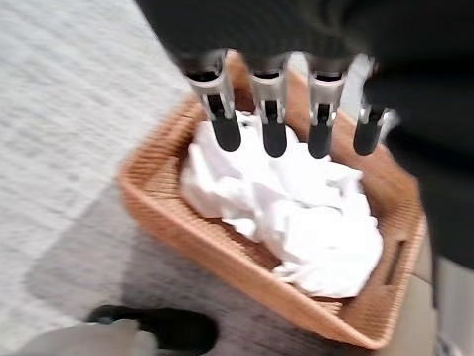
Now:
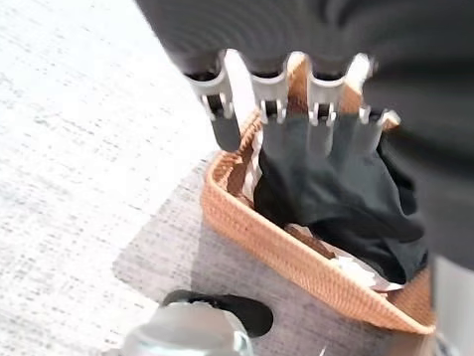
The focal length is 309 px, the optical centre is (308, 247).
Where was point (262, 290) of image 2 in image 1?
[207, 303]
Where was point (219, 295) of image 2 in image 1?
[154, 310]
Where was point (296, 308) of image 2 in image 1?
[245, 321]
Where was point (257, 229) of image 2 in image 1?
[187, 237]
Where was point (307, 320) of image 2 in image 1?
[257, 333]
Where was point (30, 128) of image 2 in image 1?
out of view
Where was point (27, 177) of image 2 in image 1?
out of view
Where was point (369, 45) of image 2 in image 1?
on the gripper
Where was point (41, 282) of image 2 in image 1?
out of view
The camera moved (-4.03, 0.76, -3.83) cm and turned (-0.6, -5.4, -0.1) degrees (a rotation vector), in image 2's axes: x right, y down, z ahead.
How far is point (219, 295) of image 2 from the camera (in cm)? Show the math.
Same point in image 1: (154, 310)
Lens distortion: small
Without the rotation = (154, 310) rotated by (0.6, 5.4, 0.1) degrees = (189, 304)
Parallax in x = 189 - 219 = -30 px
Pixels from centre = 189 - 308 = -119 px
Depth = (focal length · move right - pixels from centre · move ahead) / parallax = (309 · (-4.03) - (-119) · (-3.83)) / (-30) = (-1245.27 - 455.77) / (-30) = -1701.04 / (-30) = 56.7 cm
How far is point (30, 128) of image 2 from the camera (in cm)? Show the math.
Same point in image 1: out of view, so can't triangulate
Depth ≈ 55.3 cm
